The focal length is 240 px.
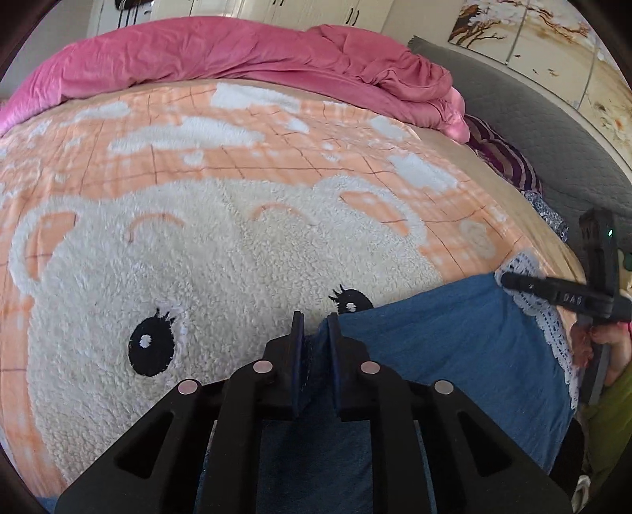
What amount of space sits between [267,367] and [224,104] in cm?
36.4

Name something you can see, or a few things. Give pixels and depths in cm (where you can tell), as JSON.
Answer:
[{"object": "white lace hem", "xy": [553, 332]}, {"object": "pink duvet", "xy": [236, 55]}, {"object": "blue pants", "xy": [454, 348], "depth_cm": 12.9}, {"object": "blanket", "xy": [197, 257], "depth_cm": 13.3}]

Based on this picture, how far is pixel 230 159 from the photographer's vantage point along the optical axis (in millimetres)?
205

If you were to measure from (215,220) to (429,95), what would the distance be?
2.709 feet

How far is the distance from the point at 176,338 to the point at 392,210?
20.8cm

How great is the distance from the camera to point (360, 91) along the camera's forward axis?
0.545 metres

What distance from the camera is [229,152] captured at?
21.3cm

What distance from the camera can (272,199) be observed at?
0.184m

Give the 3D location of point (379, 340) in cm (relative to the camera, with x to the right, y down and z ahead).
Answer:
(3.5, 4.3, 12.3)

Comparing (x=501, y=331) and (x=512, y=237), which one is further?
(x=512, y=237)

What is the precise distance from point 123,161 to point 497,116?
1.647 meters

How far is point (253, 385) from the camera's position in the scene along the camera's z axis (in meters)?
0.065

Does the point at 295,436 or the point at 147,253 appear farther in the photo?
the point at 147,253

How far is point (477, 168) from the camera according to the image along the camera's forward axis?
1.922 ft

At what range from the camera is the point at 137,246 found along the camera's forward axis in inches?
4.81

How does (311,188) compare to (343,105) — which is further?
(343,105)

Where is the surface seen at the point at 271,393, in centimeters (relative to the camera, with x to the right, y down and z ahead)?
(-1.3, 4.1, 6.7)

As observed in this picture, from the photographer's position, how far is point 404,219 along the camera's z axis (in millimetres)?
222
